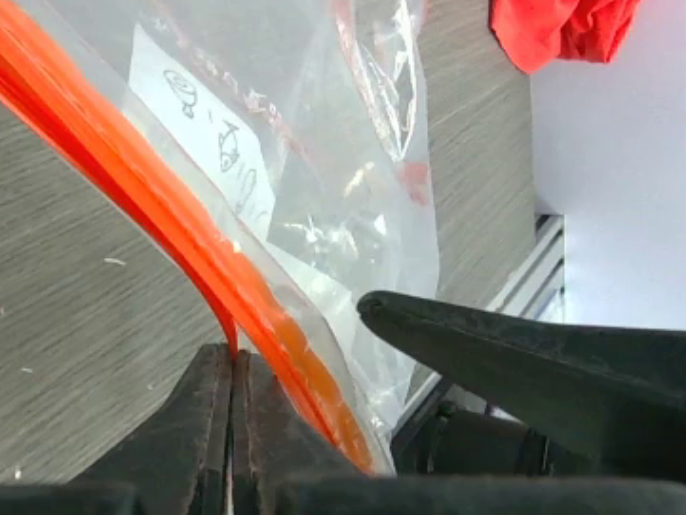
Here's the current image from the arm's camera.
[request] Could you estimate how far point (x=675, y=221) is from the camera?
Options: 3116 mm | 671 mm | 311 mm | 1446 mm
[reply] 671 mm
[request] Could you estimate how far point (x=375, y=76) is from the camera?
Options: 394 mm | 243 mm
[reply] 394 mm
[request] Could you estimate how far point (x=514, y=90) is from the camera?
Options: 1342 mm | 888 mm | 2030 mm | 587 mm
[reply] 587 mm
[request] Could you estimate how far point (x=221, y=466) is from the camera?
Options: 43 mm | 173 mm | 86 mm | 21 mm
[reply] 86 mm
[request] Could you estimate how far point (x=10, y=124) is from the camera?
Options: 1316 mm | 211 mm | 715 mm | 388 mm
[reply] 211 mm
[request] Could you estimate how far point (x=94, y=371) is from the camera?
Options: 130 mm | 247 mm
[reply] 247 mm
